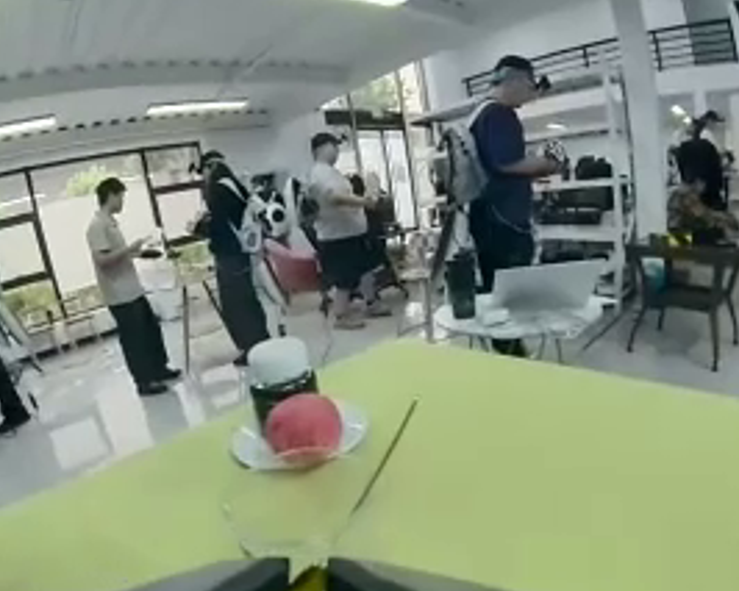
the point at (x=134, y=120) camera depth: 4142mm
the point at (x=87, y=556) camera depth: 264mm
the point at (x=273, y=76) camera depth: 4014mm
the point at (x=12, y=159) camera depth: 3470mm
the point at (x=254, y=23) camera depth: 3092mm
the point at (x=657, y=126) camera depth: 2800mm
